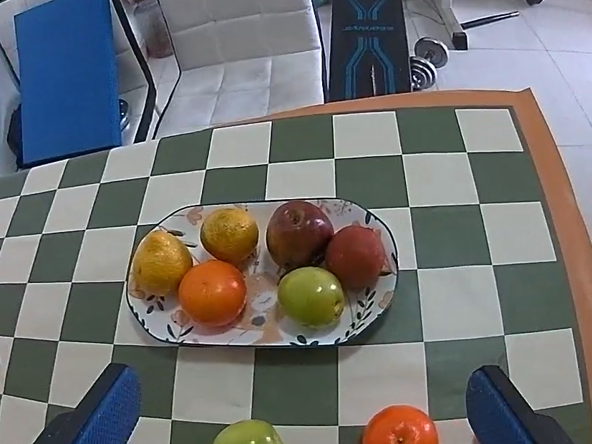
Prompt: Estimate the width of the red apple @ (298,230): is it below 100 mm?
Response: Yes

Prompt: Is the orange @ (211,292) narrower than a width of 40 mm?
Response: No

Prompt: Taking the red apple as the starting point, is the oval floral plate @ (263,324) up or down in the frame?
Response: Down

